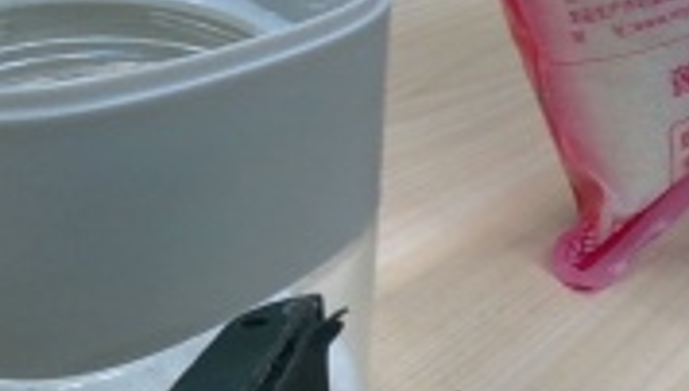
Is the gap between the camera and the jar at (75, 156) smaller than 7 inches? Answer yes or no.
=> Yes
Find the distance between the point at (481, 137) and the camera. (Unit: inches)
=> It's roughly 11.4 inches from the lens.
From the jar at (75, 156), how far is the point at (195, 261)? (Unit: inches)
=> roughly 0.8 inches
